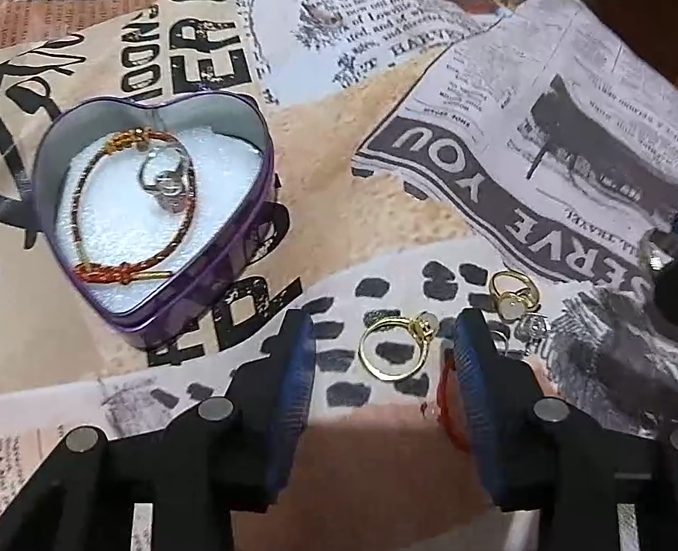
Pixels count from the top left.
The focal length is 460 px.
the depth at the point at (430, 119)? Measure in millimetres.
~183 millimetres.

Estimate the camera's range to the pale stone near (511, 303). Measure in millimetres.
~148 millimetres.

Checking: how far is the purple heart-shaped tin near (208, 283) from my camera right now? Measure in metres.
~0.165 metres.

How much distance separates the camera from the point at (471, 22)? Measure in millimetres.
~255 millimetres.

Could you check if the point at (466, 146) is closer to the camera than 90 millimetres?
Nope.

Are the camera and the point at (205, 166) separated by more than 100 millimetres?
Yep.

